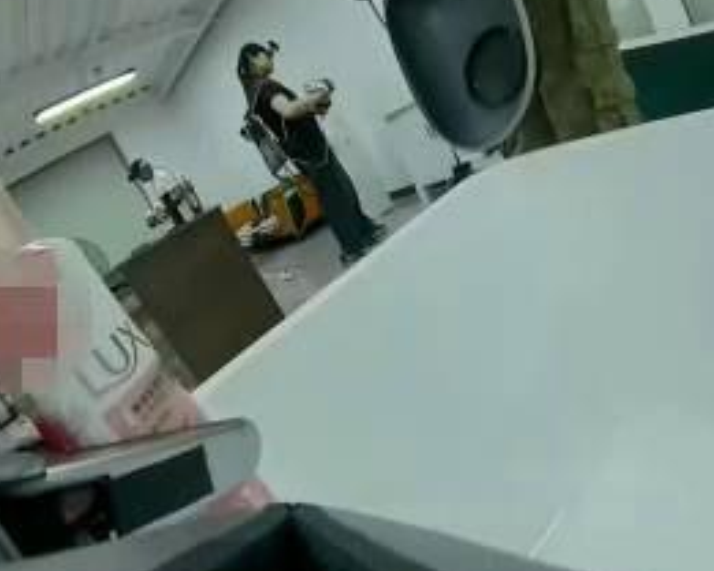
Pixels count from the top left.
<question>Which is further into the scene, point (288, 454) or point (129, 430)? Reply in plain English.</question>
<answer>Point (288, 454), it's more distant.</answer>
<question>If I'm looking through this camera, how far away is point (217, 337), in centimeters? A rough figure will do. Reply in plain English.</question>
<answer>Close to 157 centimeters.</answer>
<question>Find the distance between point (570, 364) and the camera. Use centimeters. A rough figure will do. Reply in plain English.</question>
<answer>64 centimeters, roughly.</answer>
<question>Depth estimate for point (512, 189), please. Use centimeters. A rough figure will do. Reply in plain English.</question>
<answer>Maybe 66 centimeters.</answer>
<question>Which is the more faraway one, point (217, 392) or point (381, 47)? Reply in plain English.</question>
<answer>Point (381, 47) is deeper.</answer>
